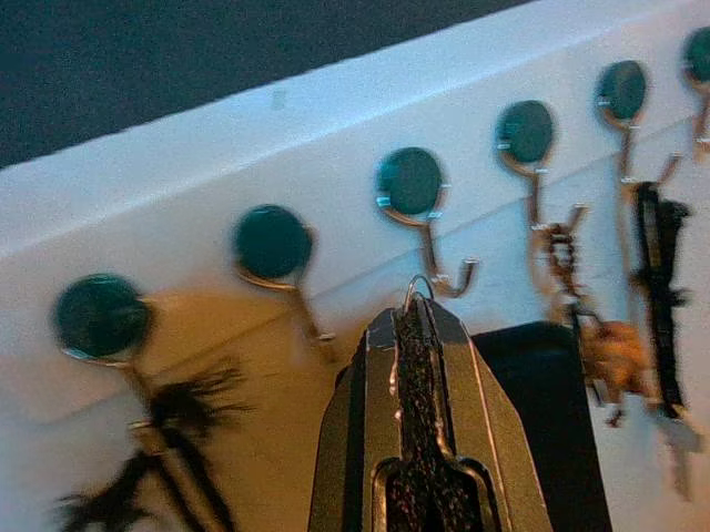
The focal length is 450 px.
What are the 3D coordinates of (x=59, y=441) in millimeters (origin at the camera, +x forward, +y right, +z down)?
(104, -69, 41)

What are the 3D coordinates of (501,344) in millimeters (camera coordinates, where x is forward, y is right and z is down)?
(107, 34, 19)

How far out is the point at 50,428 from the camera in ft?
0.337

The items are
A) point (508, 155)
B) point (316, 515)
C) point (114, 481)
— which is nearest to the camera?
point (316, 515)

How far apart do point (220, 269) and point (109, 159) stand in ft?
0.115

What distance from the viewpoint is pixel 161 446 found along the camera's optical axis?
11.0 cm

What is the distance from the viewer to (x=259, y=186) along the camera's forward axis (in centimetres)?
11.3

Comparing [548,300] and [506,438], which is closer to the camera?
[506,438]

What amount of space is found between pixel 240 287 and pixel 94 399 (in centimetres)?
4.2

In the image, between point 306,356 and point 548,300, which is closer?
point 306,356

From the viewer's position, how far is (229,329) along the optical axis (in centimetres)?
11.3

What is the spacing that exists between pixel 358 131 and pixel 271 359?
0.064 meters

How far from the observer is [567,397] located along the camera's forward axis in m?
0.106

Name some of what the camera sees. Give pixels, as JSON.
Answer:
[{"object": "small metal ring", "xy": [418, 288]}]

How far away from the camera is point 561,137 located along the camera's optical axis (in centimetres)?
14.3

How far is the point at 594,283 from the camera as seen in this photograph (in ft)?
0.516

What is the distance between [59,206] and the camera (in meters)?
0.099
